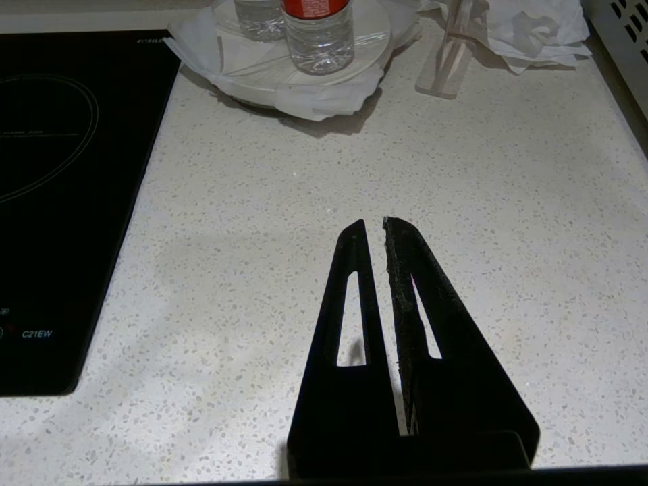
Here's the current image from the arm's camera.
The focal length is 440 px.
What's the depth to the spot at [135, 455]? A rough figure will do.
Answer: 28 centimeters
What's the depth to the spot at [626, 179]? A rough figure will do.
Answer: 38 centimeters
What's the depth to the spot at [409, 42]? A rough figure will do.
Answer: 50 centimeters
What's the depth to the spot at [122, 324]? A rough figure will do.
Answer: 33 centimeters
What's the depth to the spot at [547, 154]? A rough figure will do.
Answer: 40 centimeters
